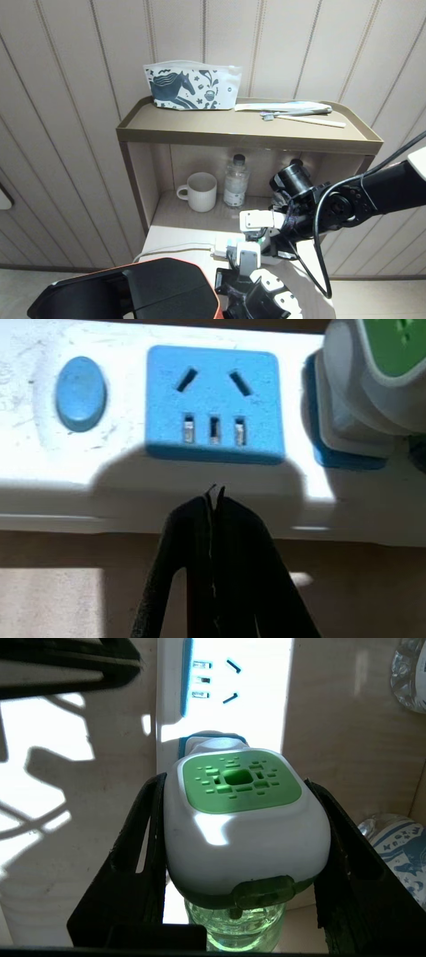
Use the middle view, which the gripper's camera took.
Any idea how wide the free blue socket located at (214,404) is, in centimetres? Probably around 3.0 centimetres.
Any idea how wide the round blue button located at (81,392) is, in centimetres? Probably around 1.1 centimetres.
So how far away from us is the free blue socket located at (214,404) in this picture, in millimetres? 133 millimetres.
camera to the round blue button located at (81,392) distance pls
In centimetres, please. Close to 13.4 centimetres.
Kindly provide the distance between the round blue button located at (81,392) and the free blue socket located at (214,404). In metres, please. Just about 0.030 metres.
